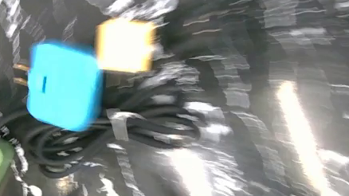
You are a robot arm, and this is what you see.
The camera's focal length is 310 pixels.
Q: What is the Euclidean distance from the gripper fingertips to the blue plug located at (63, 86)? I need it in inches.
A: 5.0 in.
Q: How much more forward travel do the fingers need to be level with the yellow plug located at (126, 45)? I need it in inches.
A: 6.3 in.
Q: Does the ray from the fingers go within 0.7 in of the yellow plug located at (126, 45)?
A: Nope.
